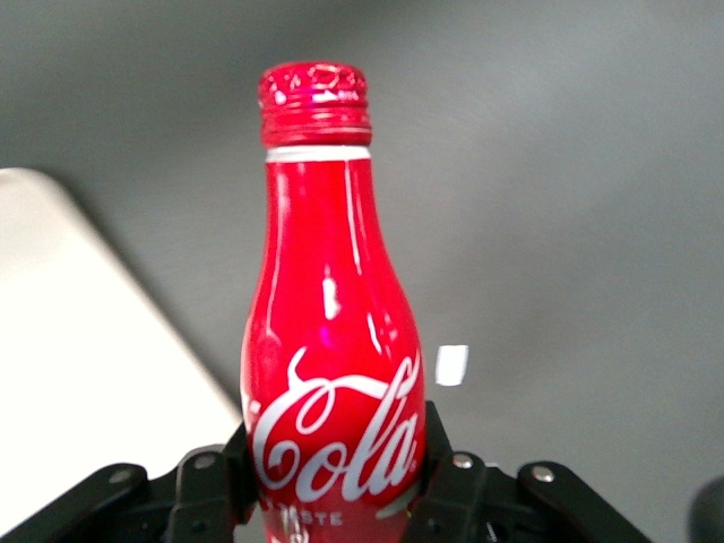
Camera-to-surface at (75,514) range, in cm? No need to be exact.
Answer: roughly 9 centimetres
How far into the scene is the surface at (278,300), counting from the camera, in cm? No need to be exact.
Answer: roughly 10 centimetres
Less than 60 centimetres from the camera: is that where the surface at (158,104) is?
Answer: yes
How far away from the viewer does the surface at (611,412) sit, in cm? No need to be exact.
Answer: roughly 32 centimetres
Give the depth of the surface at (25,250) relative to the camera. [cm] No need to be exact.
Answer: roughly 29 centimetres
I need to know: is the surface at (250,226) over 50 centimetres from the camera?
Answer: no
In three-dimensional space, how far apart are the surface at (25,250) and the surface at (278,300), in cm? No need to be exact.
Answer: roughly 28 centimetres
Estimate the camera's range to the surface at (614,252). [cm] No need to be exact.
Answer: roughly 31 centimetres
